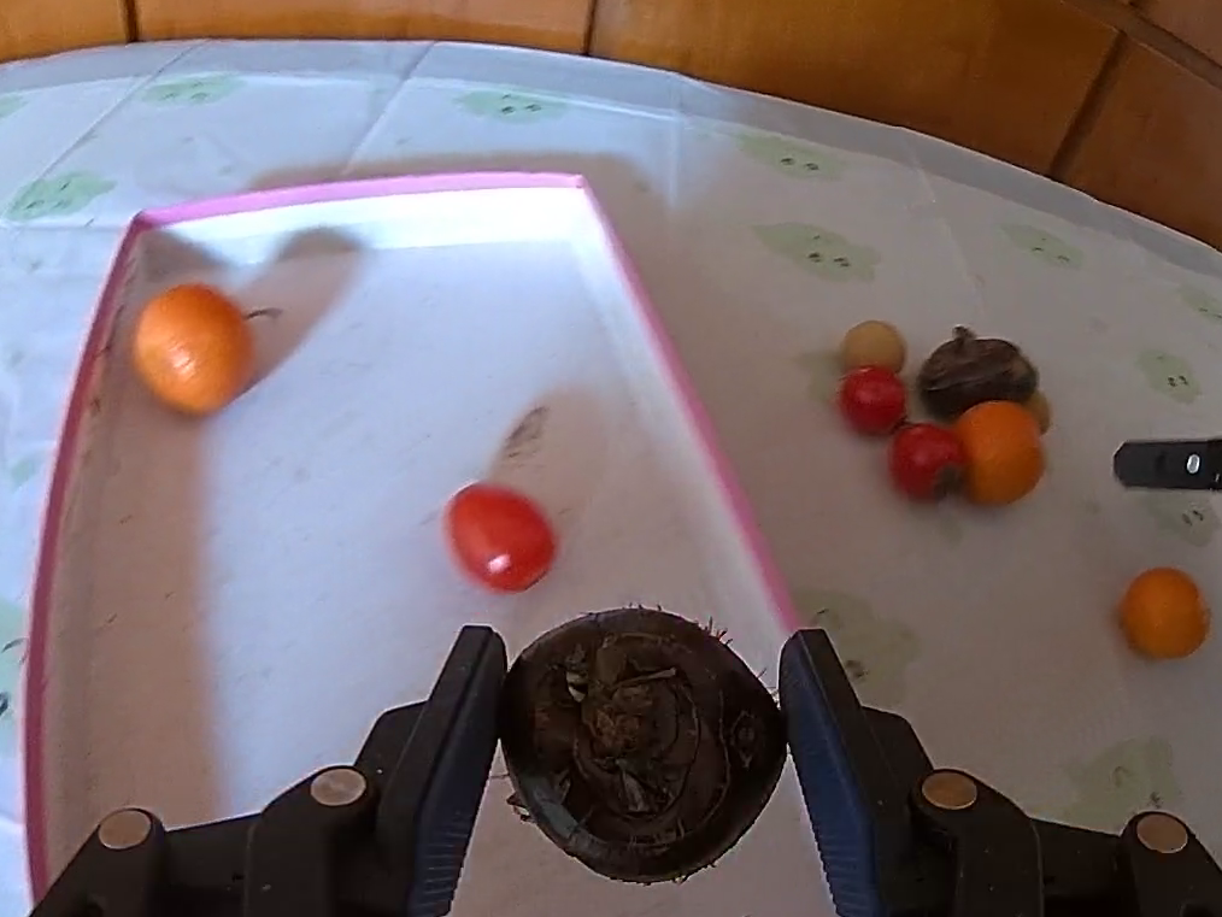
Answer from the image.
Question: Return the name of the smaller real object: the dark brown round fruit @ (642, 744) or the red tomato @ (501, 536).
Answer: The red tomato.

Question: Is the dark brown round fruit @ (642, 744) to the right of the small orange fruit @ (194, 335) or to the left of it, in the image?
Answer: Right.

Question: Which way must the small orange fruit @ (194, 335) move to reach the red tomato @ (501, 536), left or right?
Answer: Right.

